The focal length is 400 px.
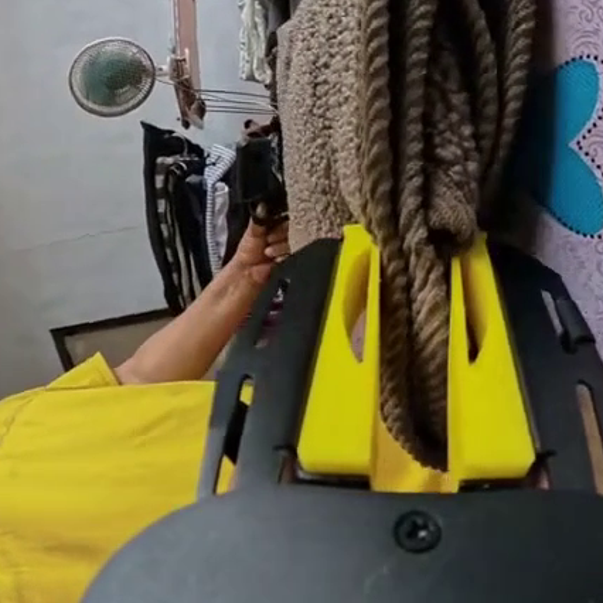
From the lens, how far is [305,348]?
8.4 cm

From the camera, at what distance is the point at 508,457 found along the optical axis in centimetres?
6.0

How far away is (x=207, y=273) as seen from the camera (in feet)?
3.158

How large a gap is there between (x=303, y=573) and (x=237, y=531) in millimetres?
11

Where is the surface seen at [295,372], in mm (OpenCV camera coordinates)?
(-2, 14, 80)

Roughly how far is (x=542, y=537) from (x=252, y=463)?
1.83 inches

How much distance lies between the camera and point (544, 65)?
99 mm

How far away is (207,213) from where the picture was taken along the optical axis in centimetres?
90.1

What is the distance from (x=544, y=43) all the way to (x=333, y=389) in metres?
0.125

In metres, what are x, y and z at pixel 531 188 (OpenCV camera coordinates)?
(0.083, -0.040, 0.125)

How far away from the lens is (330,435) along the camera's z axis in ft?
0.228

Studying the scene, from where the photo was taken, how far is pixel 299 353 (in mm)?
83

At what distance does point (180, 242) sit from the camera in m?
0.938

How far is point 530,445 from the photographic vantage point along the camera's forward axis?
61mm

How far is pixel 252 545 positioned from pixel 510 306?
0.230ft

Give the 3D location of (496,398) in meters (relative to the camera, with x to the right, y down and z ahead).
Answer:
(0.035, 0.019, 0.068)

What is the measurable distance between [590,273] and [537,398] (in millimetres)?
68
